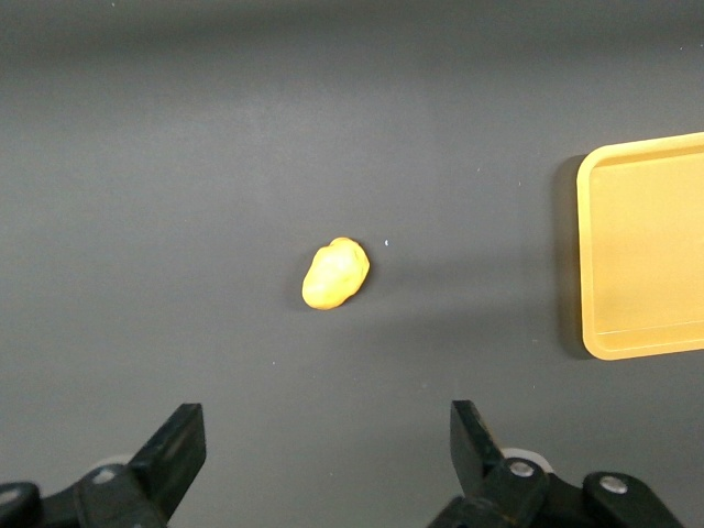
14 inches: is the potato farther than that from the camera? yep
